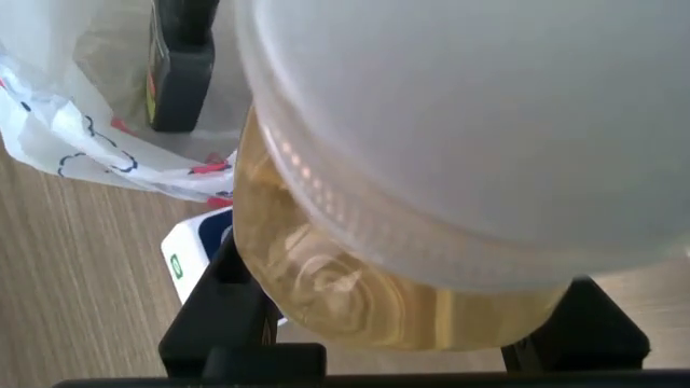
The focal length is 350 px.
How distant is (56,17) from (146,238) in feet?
0.546

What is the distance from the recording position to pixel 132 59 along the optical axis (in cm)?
31.5

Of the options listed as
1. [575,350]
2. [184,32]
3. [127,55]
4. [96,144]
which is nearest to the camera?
[575,350]

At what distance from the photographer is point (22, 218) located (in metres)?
0.235

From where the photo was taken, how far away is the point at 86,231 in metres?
0.252

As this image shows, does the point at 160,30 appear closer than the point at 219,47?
Yes

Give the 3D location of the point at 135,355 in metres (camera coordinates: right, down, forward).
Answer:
(-0.145, 0.113, 0.240)

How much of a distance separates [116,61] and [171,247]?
18.0 centimetres

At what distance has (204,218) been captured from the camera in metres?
0.247

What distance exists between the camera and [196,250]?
0.776ft

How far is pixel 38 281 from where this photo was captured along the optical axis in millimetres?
227

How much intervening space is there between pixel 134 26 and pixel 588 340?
1.304ft

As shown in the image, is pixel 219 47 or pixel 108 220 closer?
pixel 108 220

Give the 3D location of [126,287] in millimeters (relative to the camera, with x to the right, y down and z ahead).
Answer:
(-158, 69, 252)

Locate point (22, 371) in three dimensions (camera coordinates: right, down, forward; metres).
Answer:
(-0.194, 0.108, 0.208)

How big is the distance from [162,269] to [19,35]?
0.562 feet

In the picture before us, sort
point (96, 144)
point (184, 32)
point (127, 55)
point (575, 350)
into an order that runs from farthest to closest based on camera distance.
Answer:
1. point (127, 55)
2. point (184, 32)
3. point (96, 144)
4. point (575, 350)

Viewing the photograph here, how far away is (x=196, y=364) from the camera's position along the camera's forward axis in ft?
0.212

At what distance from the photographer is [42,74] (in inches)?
7.23

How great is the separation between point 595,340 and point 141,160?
0.226 meters

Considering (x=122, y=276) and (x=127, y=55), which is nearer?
(x=122, y=276)

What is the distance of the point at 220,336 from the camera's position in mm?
66

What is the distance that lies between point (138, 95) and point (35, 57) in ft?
0.342
